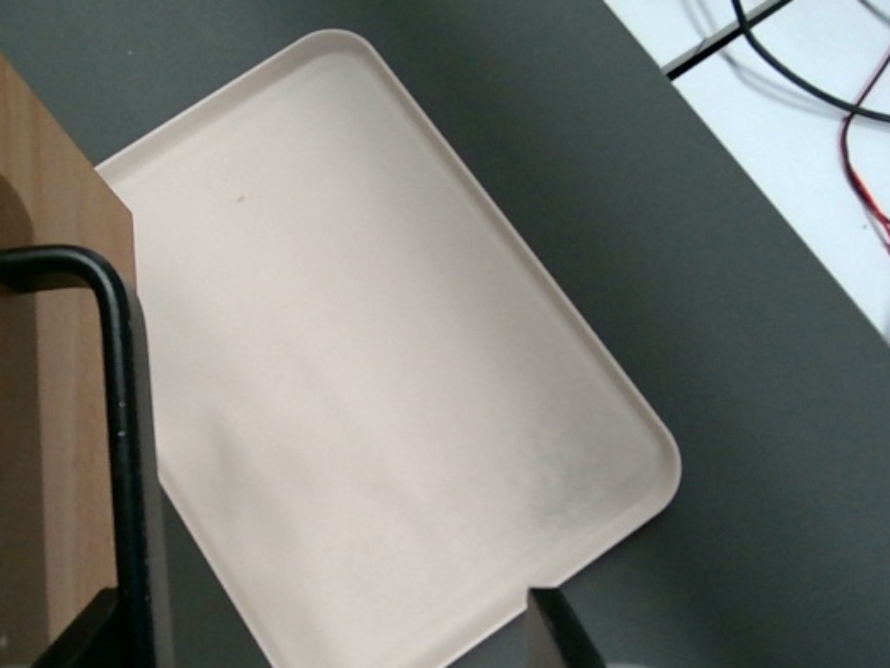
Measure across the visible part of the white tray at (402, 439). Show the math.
Physical size ≈ 38.3 cm
Edges: (164, 125), (516, 614)
Size in pixels = √((516 - 164)² + (614 - 125)²) = 603 px
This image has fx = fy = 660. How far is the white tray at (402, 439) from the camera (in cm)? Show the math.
Depth = focal length × physical size / size in pixels = 660 × 38.3 / 603 = 41.9 cm
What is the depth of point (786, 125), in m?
0.43
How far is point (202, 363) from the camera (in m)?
0.41
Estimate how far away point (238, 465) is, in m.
0.40
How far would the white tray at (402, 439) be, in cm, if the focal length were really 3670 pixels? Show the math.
Depth = focal length × physical size / size in pixels = 3670 × 38.3 / 603 = 233.1 cm
